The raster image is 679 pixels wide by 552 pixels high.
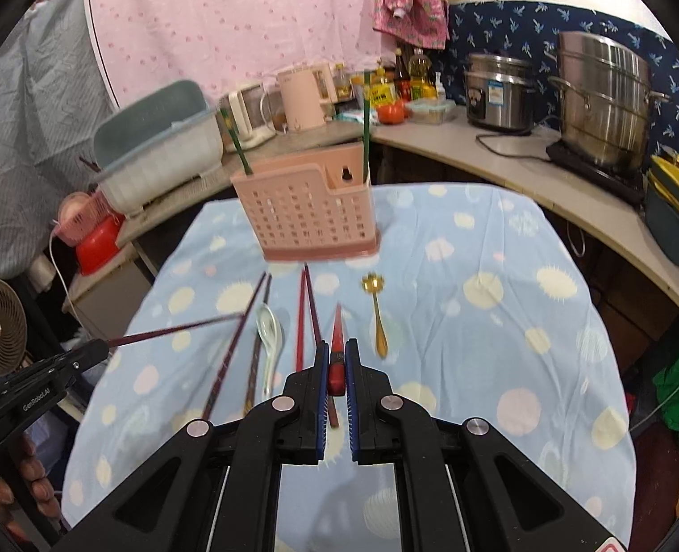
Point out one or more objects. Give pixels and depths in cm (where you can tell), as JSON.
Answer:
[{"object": "gold spoon", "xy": [378, 316], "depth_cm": 31.6}, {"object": "bright red chopstick", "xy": [336, 338]}, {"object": "dark red chopstick", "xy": [180, 327], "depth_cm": 36.2}, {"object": "basket", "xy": [309, 209], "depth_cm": 35.9}]

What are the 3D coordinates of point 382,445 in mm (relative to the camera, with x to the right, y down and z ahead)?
(11, 44, 61)

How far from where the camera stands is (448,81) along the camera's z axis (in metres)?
1.020

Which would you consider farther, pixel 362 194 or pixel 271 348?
pixel 362 194

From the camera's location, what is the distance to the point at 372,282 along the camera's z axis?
346mm

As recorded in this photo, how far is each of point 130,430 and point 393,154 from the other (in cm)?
100.4

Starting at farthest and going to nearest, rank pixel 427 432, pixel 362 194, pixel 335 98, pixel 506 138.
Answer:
pixel 335 98 > pixel 506 138 > pixel 362 194 > pixel 427 432

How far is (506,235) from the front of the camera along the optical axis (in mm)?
359

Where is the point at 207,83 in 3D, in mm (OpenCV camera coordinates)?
(-453, -668, 703)

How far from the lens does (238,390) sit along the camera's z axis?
0.276 m

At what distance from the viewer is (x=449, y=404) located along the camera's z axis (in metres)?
0.223

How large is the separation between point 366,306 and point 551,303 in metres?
0.232

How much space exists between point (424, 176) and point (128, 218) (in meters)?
0.941

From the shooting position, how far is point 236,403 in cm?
26.3

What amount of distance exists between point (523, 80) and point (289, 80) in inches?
29.45

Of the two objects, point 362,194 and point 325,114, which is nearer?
point 362,194

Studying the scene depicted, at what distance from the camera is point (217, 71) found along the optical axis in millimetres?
704

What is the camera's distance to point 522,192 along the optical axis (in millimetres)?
436
